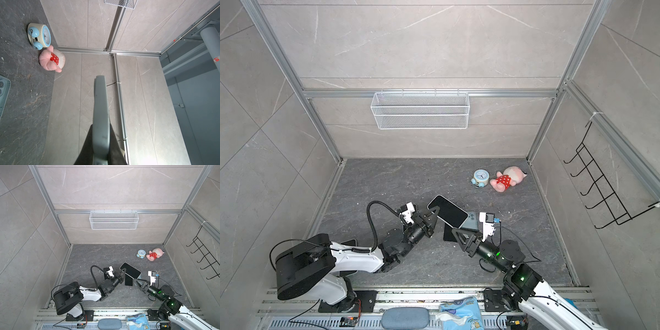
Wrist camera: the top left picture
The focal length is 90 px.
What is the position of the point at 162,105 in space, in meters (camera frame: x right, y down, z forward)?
(0.423, 0.170, 0.806)

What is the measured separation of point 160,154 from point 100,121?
2.699 ft

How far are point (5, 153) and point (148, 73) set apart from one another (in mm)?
930

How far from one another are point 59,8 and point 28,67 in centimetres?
34.3

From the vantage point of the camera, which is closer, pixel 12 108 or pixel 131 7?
pixel 12 108

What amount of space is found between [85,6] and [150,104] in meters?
0.774

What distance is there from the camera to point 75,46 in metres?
0.726

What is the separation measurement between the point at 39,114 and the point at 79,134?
28.7cm

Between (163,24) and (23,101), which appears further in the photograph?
(163,24)

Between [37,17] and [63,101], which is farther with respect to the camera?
[63,101]

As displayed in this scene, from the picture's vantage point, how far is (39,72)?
1.303 ft

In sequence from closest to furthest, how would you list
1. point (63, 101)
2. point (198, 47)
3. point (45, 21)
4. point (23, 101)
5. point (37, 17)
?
1. point (23, 101)
2. point (37, 17)
3. point (45, 21)
4. point (63, 101)
5. point (198, 47)

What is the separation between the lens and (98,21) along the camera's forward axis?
0.558 metres

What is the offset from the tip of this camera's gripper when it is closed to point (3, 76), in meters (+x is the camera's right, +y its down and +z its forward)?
(-0.274, -0.061, 0.125)

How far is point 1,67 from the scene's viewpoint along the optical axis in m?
0.211

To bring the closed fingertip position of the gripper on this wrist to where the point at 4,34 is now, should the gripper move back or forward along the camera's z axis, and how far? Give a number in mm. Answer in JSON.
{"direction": "forward", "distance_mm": 119}

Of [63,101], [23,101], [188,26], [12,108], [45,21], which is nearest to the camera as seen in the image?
[12,108]

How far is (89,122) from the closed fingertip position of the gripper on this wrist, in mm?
585

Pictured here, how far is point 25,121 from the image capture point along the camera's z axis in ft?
1.034

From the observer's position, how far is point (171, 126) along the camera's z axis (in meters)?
0.767

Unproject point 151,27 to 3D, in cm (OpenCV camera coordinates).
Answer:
(28.3, -35.4, 65.0)

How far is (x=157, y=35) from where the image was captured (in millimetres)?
725

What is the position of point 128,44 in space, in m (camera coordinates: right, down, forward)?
(0.154, -0.299, 0.781)

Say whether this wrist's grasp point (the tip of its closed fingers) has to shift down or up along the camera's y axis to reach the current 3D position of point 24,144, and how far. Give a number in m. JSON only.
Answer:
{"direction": "down", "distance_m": 0.160}

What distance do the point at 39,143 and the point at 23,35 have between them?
0.439 meters

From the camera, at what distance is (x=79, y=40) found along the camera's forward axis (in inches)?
26.54

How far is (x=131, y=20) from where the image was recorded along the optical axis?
580mm
